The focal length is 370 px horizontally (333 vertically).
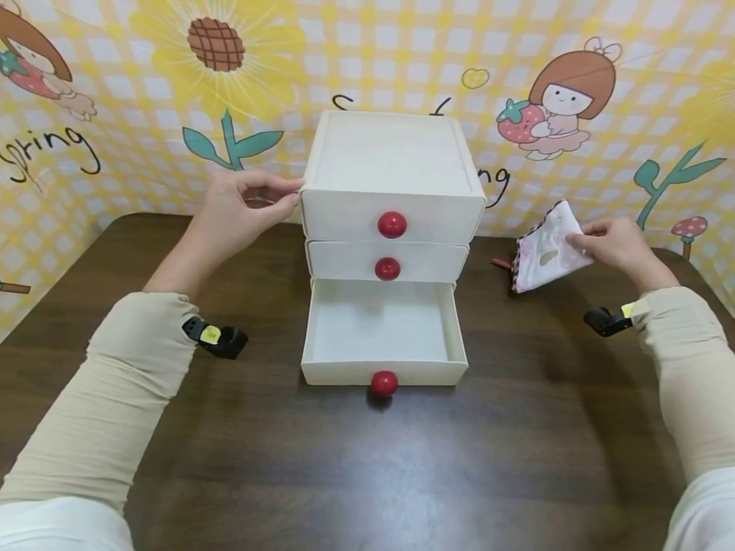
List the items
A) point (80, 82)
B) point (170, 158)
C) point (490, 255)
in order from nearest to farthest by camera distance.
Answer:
point (80, 82), point (170, 158), point (490, 255)

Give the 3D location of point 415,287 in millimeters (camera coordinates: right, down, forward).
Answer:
(73, 20, 564)

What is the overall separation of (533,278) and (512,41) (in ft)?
1.06

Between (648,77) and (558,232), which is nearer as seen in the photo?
(648,77)

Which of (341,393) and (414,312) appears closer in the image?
(341,393)

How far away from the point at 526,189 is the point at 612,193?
127mm

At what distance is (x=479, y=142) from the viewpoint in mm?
521

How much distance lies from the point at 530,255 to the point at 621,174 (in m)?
0.18

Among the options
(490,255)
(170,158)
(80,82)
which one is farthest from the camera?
(490,255)

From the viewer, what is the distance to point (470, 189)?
0.38m

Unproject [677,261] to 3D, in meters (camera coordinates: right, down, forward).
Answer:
(0.538, -0.026, 0.620)

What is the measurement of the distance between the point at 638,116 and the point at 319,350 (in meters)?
0.51

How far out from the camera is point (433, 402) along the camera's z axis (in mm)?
438

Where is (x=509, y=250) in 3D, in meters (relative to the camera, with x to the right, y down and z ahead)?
(0.245, -0.047, 0.631)

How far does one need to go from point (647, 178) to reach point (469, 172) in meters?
0.32

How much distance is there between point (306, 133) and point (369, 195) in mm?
216

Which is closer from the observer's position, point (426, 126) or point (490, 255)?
point (426, 126)

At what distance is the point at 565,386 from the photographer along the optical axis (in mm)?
452

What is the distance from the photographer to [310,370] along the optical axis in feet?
1.35

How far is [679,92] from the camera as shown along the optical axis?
417mm

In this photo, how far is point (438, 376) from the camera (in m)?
0.42

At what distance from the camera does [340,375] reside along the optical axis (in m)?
0.41

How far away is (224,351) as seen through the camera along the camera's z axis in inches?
13.24
